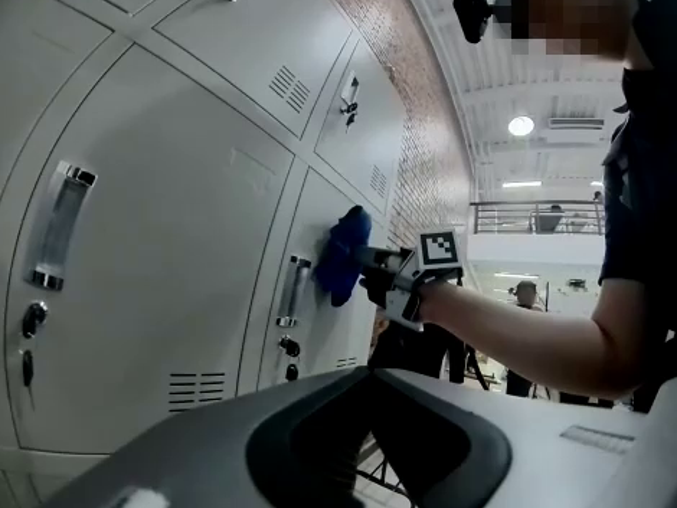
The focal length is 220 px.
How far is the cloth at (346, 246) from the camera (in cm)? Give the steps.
True span ≈ 16.0 cm
Edge pixels: (327, 294), (362, 208)
Apparent span = √((362 - 327)² + (294 - 208)²) = 93 px
Depth = focal length × true span / apparent span = 220 × 16.0 / 93 = 37.8 cm
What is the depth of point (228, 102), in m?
0.205
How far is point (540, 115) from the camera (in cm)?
346.4
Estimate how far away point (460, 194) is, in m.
3.768
